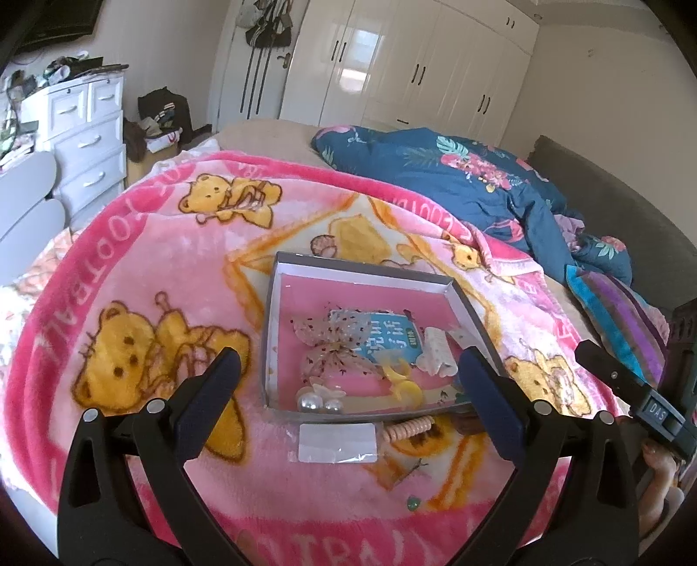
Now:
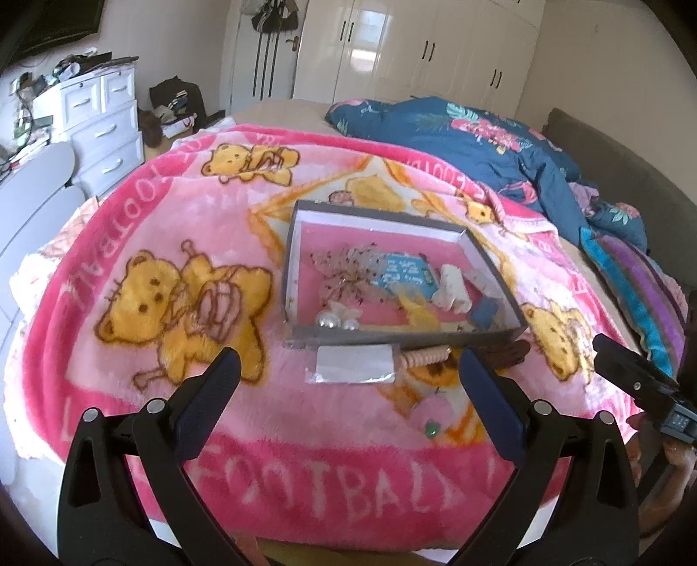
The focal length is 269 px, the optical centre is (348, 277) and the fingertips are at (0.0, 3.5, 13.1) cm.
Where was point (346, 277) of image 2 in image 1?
[329, 347]
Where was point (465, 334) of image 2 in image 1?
[448, 406]
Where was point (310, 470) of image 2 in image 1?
[297, 543]
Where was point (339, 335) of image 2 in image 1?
[322, 416]
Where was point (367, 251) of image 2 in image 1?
[351, 317]
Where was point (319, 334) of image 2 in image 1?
[301, 415]
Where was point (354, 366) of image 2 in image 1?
[337, 445]
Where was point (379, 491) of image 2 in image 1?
[363, 558]
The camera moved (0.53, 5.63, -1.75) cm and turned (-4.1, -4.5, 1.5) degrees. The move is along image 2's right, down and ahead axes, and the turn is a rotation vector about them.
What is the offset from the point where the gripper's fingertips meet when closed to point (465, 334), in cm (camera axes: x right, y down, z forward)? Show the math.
In image 1: (448, 406)
Lens distortion: too large to triangulate
Estimated depth ≈ 26.7 cm
Right of the camera ≈ 12.6 cm
Down from the camera ≈ 6.1 cm
From the fingertips = (right, down, depth) - fingertips = (12.6, 6.1, 26.7) - (0.0, 3.5, 13.1) = (12.6, 2.6, 13.6) cm
Between the fingers? no
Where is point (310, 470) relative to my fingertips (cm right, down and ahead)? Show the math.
In image 1: (297, 543)
Lens distortion: too large to triangulate
Estimated depth ≈ 16.6 cm
Right of the camera ≈ -2.9 cm
Down from the camera ≈ 14.8 cm
From the fingertips = (right, down, depth) - fingertips = (-2.9, 14.8, 16.6) - (0.0, 3.5, 13.1) = (-2.9, 11.3, 3.5) cm
Between the fingers? no
